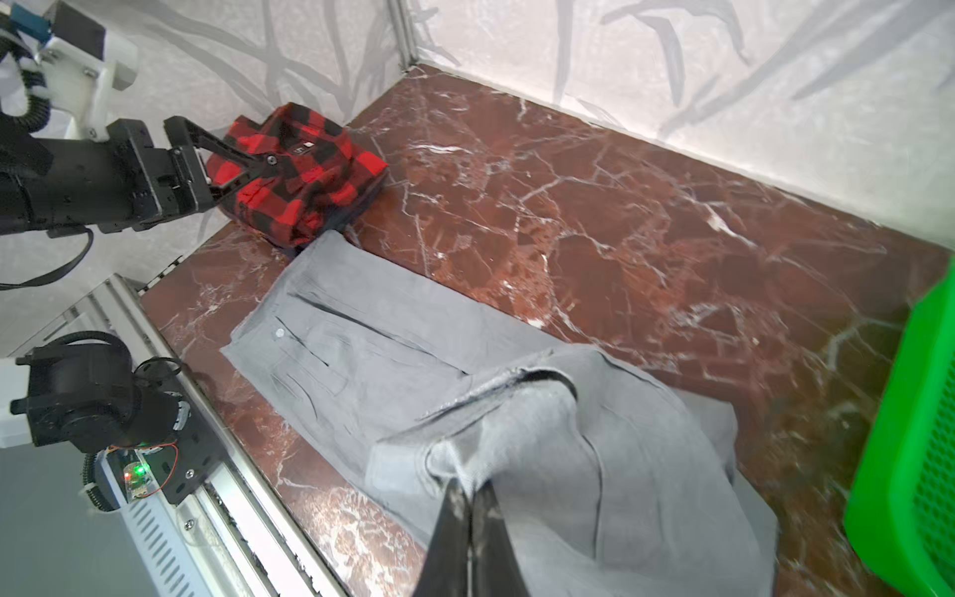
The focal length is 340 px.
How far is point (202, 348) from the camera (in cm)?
48.8
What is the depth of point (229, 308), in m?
0.515
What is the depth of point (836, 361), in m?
0.370
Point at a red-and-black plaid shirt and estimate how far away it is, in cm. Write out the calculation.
Location: (323, 189)
Endpoints: (259, 232), (328, 119)
Size in the image = sqrt((328 - 259)^2 + (232 - 119)^2) = 132 px
Actual size ≈ 20.3 cm
Distance from the camera = focal length * actual size / size in the image = 340 * 20.3 / 132 = 52.3 cm
